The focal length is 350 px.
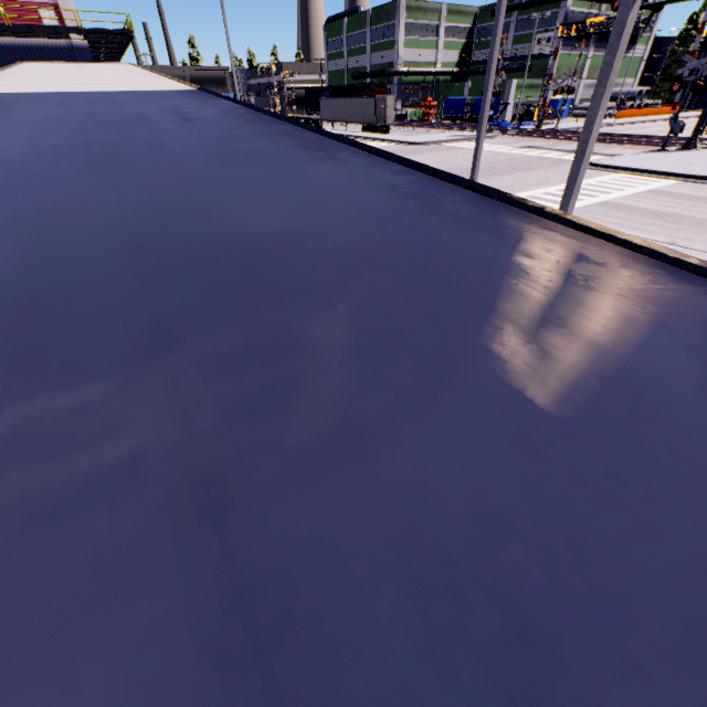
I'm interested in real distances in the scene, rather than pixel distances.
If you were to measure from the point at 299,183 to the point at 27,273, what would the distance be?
3.38 ft

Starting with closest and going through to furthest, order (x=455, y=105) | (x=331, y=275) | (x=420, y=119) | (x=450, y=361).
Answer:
1. (x=450, y=361)
2. (x=331, y=275)
3. (x=455, y=105)
4. (x=420, y=119)

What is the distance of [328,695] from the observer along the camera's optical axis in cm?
32

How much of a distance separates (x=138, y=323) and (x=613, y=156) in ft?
107

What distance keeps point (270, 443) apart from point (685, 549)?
54 centimetres

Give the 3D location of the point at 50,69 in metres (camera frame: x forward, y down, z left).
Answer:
(7.71, -6.20, 6.61)

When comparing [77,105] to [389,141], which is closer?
[77,105]

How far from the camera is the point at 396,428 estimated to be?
550 millimetres

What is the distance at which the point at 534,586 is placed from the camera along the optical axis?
390mm

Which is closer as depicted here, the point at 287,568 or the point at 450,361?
the point at 287,568

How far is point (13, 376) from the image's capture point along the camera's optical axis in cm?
62

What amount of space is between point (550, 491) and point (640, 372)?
360 mm

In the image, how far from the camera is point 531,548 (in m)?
0.42

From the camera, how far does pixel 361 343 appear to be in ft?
2.32

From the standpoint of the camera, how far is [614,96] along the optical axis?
56875 mm

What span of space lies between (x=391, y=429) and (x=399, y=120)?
6763 cm

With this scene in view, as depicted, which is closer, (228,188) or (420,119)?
(228,188)

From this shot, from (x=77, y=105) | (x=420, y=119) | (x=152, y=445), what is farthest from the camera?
(x=420, y=119)

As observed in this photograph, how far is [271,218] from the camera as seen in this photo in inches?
48.0

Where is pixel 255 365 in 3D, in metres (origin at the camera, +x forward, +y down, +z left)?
(0.65, 0.02, 0.18)

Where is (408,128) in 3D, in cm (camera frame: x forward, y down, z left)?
(4588, -2917, -710)

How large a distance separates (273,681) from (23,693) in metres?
0.22

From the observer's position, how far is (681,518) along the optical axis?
1.48ft
